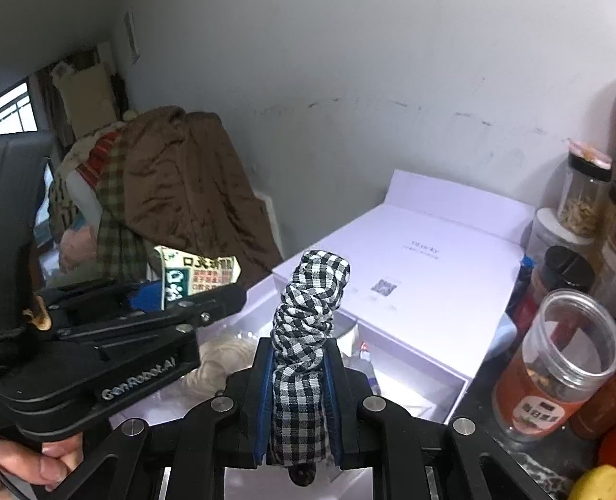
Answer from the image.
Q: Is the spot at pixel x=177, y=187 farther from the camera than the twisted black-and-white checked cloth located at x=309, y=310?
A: yes
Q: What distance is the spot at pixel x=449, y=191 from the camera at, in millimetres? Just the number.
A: 379
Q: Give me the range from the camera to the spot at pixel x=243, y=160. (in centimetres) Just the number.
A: 88
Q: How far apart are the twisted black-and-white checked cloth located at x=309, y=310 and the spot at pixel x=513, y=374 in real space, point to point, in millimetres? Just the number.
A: 191
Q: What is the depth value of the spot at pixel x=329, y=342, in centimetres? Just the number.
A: 11
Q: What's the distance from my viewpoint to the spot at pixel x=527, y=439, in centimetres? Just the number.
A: 16
